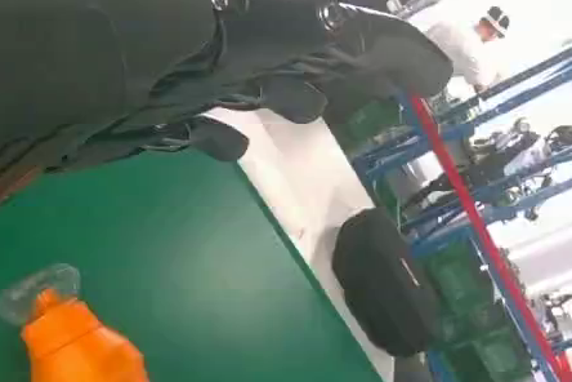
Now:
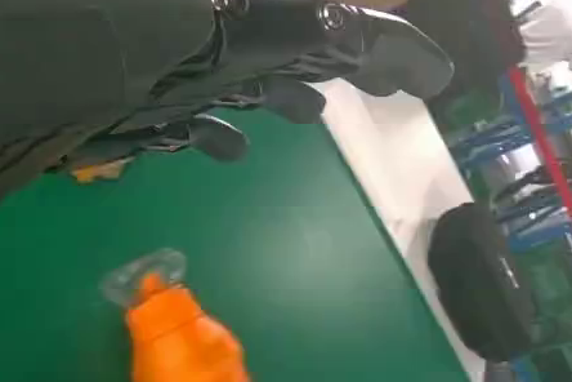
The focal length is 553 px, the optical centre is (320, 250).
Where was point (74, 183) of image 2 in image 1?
out of view
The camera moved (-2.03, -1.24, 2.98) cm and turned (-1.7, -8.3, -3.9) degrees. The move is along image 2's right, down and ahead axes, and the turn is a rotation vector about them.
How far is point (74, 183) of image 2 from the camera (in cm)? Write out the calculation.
Match in image 1: out of view, so can't triangulate
Estimated depth ≈ 39.6 cm
